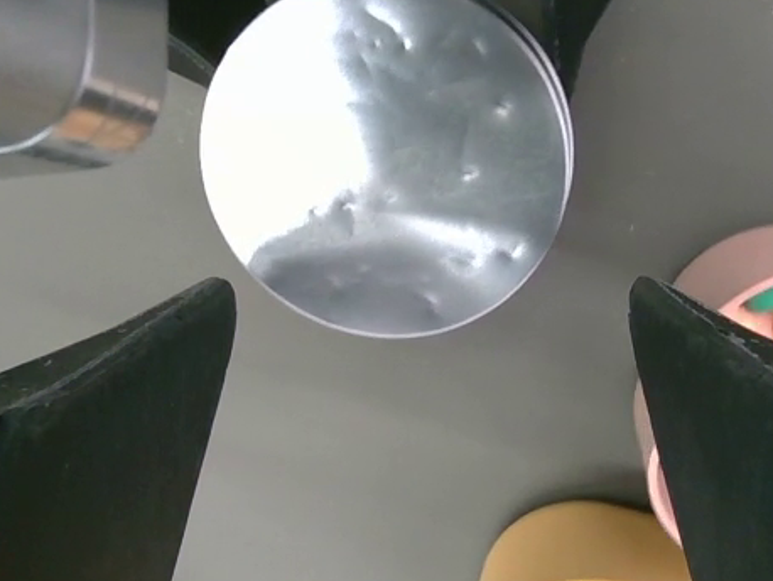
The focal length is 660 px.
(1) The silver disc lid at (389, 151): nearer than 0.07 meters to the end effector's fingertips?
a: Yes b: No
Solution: a
